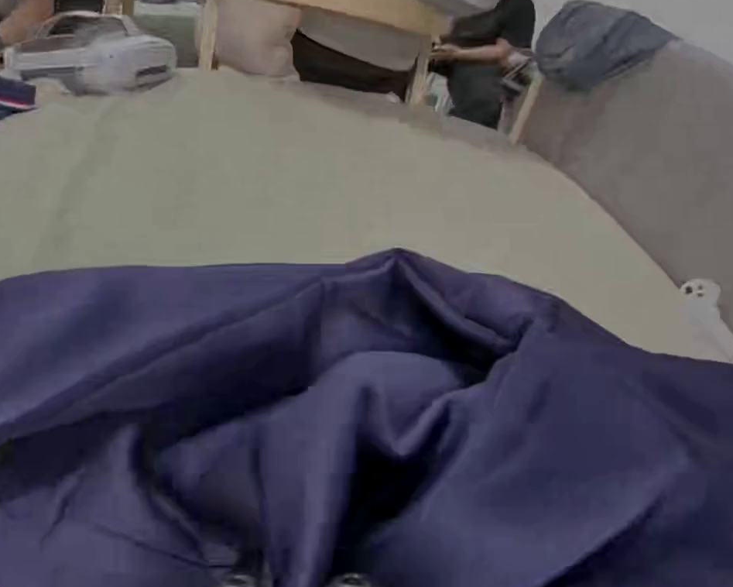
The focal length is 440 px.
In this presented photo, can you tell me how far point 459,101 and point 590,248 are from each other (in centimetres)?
143.9

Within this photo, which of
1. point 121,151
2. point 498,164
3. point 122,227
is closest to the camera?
point 122,227

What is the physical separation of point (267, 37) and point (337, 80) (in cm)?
18.4

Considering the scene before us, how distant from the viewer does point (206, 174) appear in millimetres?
362

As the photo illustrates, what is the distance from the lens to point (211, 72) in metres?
0.74

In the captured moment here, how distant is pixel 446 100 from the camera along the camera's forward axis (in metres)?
1.83

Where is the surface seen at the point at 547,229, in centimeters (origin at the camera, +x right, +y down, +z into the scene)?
(22.9, -8.6, 53.3)

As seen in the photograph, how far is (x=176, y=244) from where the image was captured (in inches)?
10.66

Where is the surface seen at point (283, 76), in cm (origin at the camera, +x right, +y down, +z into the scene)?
(-15.0, -44.6, 82.5)

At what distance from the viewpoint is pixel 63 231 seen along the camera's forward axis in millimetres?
248

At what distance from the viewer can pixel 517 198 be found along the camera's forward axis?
0.59 meters

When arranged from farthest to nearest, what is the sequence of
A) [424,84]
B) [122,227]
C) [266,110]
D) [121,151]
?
[424,84] → [266,110] → [121,151] → [122,227]

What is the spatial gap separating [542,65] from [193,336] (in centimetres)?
95.1

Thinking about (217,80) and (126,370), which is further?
(217,80)

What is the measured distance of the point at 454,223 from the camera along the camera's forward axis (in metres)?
0.44

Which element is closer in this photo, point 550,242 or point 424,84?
point 550,242

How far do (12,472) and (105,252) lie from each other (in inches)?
6.58

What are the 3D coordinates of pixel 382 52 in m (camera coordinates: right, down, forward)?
(0.050, -0.513, 0.862)

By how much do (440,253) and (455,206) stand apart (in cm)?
12.3

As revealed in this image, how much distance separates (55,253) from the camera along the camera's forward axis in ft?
0.75

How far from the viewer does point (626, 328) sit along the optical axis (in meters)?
0.41

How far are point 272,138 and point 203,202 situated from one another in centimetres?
19.2
